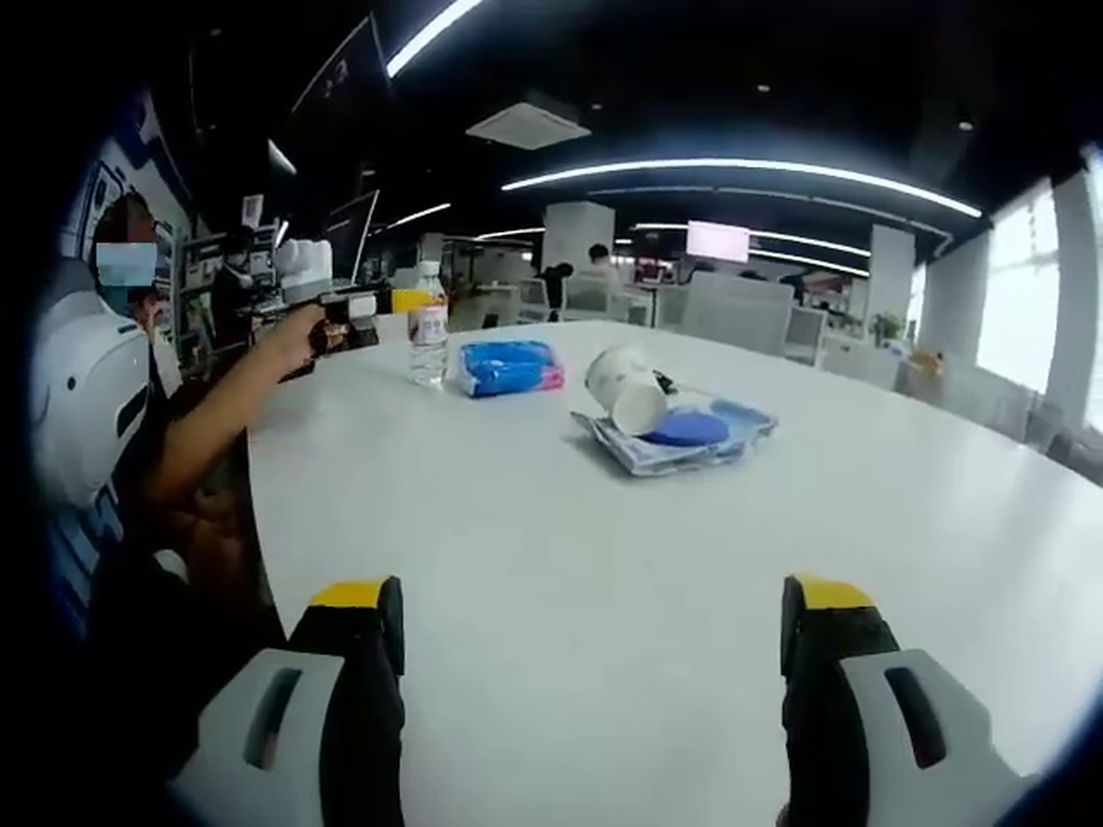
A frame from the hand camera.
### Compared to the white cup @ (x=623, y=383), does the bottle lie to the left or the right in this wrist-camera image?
Left

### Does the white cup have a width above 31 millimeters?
Yes

